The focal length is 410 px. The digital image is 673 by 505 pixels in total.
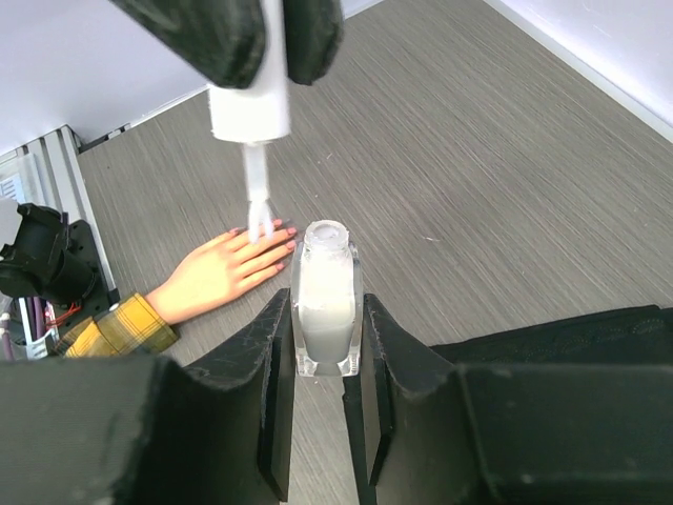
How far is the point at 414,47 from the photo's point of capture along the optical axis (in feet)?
2.13

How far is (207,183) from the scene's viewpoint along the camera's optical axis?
58.8cm

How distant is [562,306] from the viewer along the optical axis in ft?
1.46

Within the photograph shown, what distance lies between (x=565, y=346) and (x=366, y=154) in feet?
1.11

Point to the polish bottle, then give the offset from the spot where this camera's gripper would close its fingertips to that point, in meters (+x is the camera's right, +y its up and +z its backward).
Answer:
(327, 300), offset (0.000, 0.004, 0.033)

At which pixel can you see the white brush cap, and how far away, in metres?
[250,105], 0.083 metres

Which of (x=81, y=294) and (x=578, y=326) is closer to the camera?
(x=578, y=326)

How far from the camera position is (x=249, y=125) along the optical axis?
85 millimetres

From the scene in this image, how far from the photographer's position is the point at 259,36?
70mm

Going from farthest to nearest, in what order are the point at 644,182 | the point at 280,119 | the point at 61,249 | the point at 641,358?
the point at 644,182, the point at 61,249, the point at 641,358, the point at 280,119

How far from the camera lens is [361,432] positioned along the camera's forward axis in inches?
16.01

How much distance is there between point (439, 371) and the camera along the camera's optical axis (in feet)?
0.25

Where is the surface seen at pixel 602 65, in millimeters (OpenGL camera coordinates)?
(374, 264, -577)

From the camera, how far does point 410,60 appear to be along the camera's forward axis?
2.093 feet

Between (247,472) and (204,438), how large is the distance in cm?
2.4

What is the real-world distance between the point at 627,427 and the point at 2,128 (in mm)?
854

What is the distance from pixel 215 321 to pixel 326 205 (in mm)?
202

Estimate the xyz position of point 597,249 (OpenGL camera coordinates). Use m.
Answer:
(0.296, 0.002, -0.466)

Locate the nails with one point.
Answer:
(290,243)

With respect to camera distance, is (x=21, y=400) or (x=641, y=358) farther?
(x=641, y=358)
